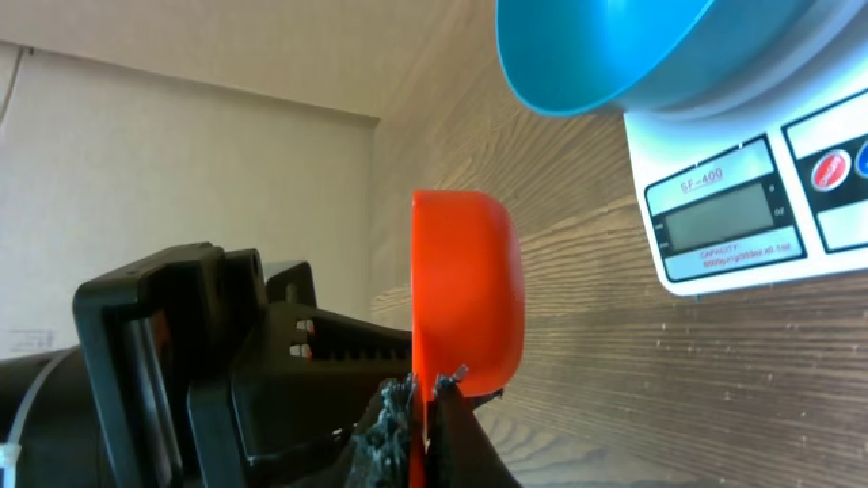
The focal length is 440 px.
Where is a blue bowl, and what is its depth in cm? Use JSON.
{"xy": [598, 54], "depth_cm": 25.0}
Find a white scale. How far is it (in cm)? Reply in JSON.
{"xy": [749, 157], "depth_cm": 19.6}
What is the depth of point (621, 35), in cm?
24.6
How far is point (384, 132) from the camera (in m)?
0.856
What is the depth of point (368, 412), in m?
0.077
